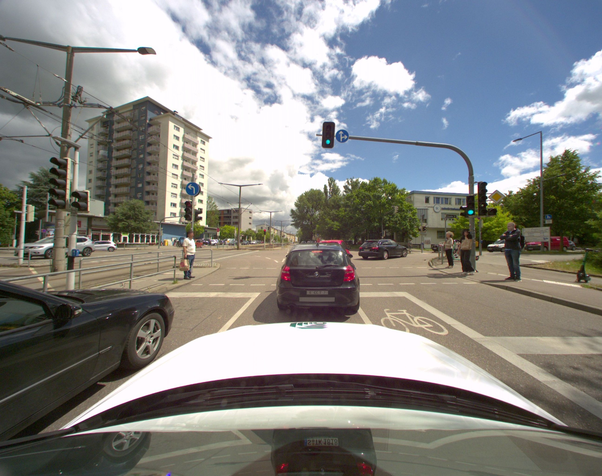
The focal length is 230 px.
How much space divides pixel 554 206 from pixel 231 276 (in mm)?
26232

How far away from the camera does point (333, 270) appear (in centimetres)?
423

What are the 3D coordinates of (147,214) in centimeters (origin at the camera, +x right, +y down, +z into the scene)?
(-3209, -441, 4590)

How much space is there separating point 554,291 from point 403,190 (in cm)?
3449

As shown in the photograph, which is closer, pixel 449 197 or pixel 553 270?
pixel 553 270

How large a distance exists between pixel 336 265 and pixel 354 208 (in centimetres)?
3543

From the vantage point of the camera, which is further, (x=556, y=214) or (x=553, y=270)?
(x=556, y=214)

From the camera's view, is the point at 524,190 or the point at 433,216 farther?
the point at 433,216

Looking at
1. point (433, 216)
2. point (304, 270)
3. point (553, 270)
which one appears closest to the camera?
point (304, 270)

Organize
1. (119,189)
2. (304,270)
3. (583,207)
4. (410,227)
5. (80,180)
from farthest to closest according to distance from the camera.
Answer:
(119,189) > (410,227) > (583,207) > (80,180) > (304,270)

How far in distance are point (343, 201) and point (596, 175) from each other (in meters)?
34.5

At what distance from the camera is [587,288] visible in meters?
6.55

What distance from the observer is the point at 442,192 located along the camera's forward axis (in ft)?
139

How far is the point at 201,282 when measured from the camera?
7.84 m

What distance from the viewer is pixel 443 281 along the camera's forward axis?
7598mm

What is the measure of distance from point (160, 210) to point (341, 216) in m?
50.0

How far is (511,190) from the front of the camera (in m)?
45.2

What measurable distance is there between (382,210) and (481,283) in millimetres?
37714

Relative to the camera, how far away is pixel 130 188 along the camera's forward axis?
65.6 m

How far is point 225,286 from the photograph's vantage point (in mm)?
7154

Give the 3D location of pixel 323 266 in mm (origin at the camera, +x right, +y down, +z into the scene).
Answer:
(348, 565, 4318)

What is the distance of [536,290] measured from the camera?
580cm

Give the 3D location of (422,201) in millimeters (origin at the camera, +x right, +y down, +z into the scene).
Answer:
(21845, -6414, 42039)
